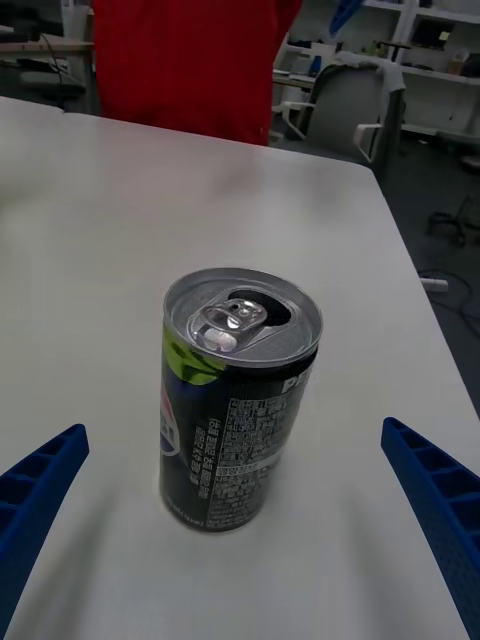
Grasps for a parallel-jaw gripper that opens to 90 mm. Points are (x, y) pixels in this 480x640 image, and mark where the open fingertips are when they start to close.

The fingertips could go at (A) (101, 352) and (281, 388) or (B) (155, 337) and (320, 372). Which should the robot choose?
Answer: B

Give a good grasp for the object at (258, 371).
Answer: [[135, 354], [331, 390]]

